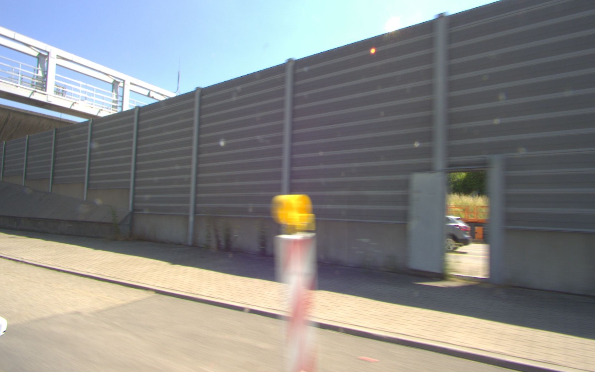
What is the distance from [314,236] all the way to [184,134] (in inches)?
259

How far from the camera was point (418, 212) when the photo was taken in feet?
22.5

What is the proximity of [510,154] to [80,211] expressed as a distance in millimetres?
16621

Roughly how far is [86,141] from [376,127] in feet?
49.7

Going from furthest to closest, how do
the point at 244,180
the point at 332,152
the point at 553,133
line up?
the point at 244,180 > the point at 332,152 > the point at 553,133

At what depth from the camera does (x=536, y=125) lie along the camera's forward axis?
6012 millimetres

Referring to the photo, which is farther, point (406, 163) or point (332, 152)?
point (332, 152)

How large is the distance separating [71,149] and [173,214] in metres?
9.38

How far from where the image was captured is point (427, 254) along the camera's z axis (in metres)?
6.61

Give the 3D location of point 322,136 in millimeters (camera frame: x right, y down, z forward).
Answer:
(656, -1249, 8578)

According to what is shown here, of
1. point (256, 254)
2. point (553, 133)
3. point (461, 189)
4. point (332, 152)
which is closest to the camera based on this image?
point (553, 133)

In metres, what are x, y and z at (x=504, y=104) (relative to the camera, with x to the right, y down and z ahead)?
(3.97, -1.50, 6.32)

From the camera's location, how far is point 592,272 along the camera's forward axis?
17.5ft

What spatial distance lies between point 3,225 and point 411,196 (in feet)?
68.9

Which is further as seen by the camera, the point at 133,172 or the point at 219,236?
the point at 133,172

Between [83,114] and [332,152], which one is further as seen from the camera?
[83,114]

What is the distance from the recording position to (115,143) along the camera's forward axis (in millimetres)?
14778

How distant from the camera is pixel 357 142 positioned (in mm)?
7987

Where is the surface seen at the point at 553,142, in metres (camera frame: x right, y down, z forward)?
(4.53, -0.74, 5.83)

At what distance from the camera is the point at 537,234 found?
5796 mm

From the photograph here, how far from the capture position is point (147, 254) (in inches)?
373

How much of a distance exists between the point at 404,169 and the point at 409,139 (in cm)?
65

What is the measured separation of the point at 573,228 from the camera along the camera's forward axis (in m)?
5.57
